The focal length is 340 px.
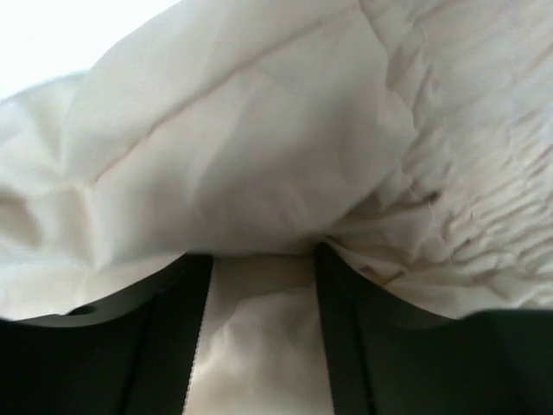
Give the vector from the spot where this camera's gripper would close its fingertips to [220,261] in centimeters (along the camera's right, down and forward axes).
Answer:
(-1.8, 0.4, -0.5)

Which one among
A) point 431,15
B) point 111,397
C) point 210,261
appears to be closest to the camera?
point 111,397

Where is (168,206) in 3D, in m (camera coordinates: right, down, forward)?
(-0.043, -0.003, 0.133)

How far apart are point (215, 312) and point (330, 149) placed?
0.083 meters

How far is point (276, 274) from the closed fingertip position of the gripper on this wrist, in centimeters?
1.2

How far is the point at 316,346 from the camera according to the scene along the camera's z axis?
0.143 m

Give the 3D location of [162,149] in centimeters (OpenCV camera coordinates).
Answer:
(-4.3, -2.4, 12.6)

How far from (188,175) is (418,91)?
0.092 m

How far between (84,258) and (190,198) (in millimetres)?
55

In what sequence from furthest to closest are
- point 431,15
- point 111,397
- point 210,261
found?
point 210,261 → point 431,15 → point 111,397

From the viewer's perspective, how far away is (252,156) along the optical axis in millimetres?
125

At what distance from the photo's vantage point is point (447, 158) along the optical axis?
0.439ft

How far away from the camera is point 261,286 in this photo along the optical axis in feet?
0.474

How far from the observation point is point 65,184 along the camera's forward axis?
0.134m

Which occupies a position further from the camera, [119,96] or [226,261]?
[226,261]

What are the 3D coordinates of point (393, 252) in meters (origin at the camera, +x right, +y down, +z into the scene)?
(0.050, 0.017, 0.143)

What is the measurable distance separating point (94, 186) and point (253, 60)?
0.258ft

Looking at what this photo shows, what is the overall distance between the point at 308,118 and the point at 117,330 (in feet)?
0.302

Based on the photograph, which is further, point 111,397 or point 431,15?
point 431,15

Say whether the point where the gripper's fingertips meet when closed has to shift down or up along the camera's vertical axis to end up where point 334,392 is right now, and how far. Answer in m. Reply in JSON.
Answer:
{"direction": "down", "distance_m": 0.041}

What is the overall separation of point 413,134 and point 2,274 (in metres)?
0.181

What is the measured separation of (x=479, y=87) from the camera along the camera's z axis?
0.418 feet

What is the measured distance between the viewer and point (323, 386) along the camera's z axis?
0.469 ft

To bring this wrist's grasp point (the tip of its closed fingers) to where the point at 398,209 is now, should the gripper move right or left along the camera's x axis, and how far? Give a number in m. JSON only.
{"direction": "right", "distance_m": 0.056}

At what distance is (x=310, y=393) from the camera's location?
0.142m

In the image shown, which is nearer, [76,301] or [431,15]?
[431,15]

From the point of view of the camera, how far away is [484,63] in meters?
0.123
